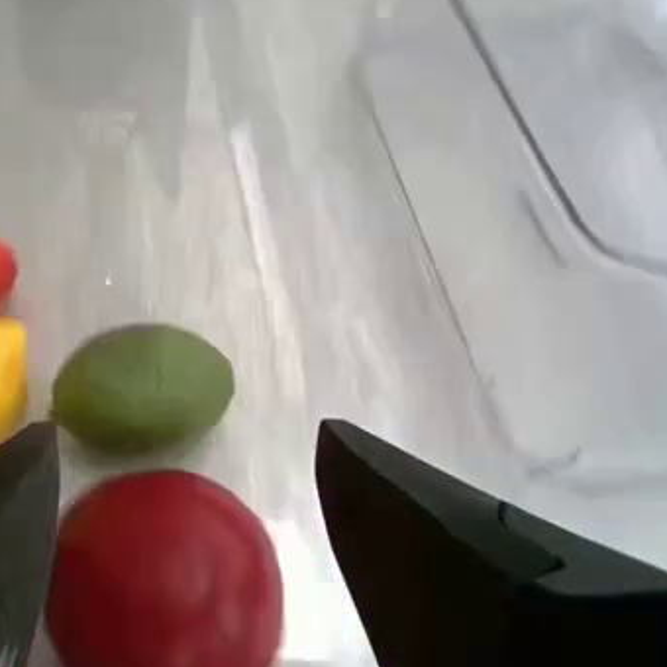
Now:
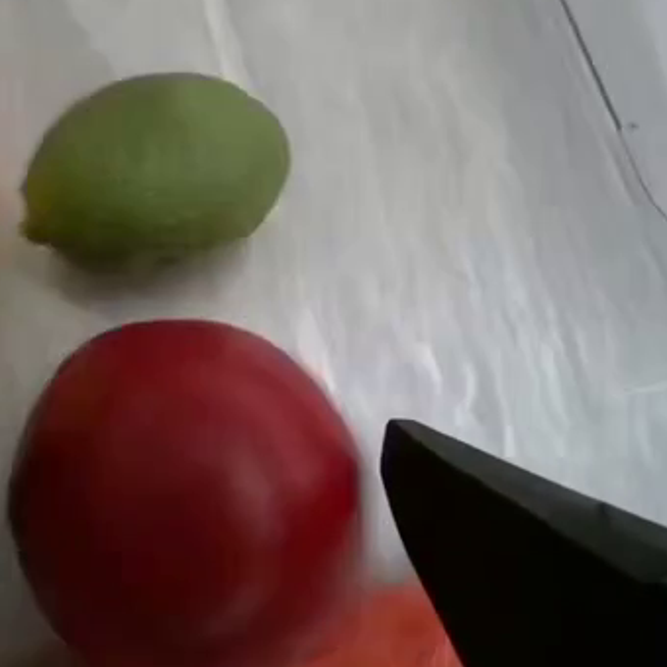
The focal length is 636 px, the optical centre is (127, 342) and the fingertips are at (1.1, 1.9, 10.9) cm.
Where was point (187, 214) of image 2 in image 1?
[160, 417]
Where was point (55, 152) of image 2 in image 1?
[76, 369]
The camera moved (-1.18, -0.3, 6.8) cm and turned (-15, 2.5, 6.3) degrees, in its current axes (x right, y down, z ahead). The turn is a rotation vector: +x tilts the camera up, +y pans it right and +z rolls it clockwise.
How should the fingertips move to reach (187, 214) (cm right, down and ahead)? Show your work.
Match in image 1: (160, 417)
Lens distortion: small
Corrected for the turn = (160, 417) rotated by (15, -2.5, -6.3) degrees = (131, 247)
Parallax in x = 131 - 187 = -56 px
Pixels from centre = 131 - 127 = 4 px
Depth = (focal length × move right - pixels from centre × move ahead) / parallax = (636 × (-1.18) - 4 × 6.8) / (-56) = (-750.48 - 27.2) / (-56) = -777.68 / (-56) = 13.9 cm
Right of the camera = (x - centre x) × depth / focal length = (187 - 127) × 13.9 / 636 = 1.3 cm
Down from the camera = (y - centre y) × depth / focal length = (214 - 342) × 13.9 / 636 = -2.8 cm
Offset = (right, down, depth) - fingertips = (1.3, -2.8, 13.9) - (1.1, 1.9, 10.9) = (0.2, -4.7, 3.0) cm
If I closed now, would that point be between the fingertips? no
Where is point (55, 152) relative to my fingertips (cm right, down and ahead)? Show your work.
Match in image 1: (76, 369)
Lens distortion: small
Corrected for the turn = (76, 369) rotated by (15, -2.5, -6.3) degrees = (40, 208)
Parallax in y = 208 - 152 = 56 px
Pixels from centre = 208 - 342 = -134 px
Depth = (focal length × move down - pixels from centre × move ahead) / parallax = (636 × (-0.3) - (-134) × 6.8) / 56 = (-190.8 - (-911.2)) / 56 = 720.4 / 56 = 12.9 cm
Right of the camera = (x - centre x) × depth / focal length = (55 - 127) × 12.9 / 636 = -1.5 cm
Down from the camera = (y - centre y) × depth / focal length = (152 - 342) × 12.9 / 636 = -3.9 cm
Offset = (right, down, depth) - fingertips = (-1.5, -3.9, 12.9) - (1.1, 1.9, 10.9) = (-2.6, -5.8, 2.0) cm
If I closed now, would that point be between the fingertips? no
